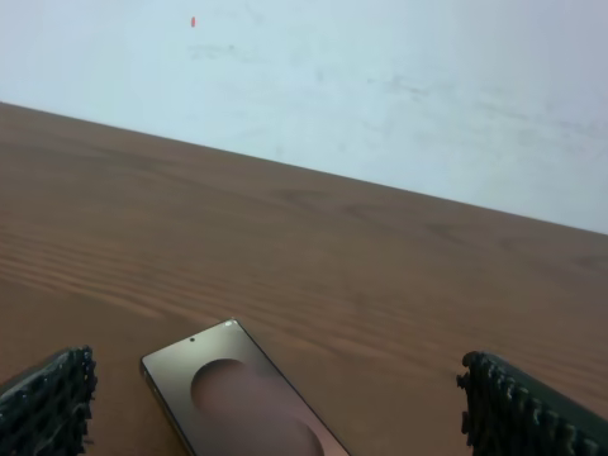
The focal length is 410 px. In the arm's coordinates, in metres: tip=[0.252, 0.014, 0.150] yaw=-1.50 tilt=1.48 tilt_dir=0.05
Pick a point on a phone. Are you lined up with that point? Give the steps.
Phone: pixel (240, 413)
Where the gripper would land if lowered straight down: below the picture
Offset right in the picture ≈ -0.001 m
Offset up in the picture ≈ 0.094 m
Picture right, in the arm's axes = (cos(yaw), sin(yaw)) = (cos(-1.50), sin(-1.50)) = (0.071, -0.997)
Picture up, in the arm's axes = (-sin(yaw), cos(yaw)) = (0.997, 0.071)
Move = offset right × picture right + offset up × picture up = -0.001 × (0.071, -0.997) + 0.094 × (0.997, 0.071) = (0.094, 0.008) m
New position = tip + move = (0.252, 0.014) + (0.094, 0.008) = (0.346, 0.022) m
Distance to move = √(0.094² + 0.008²) = 0.094 m
Lined up (within 0.02 m)? 0.094 ≥ 0.02, so no
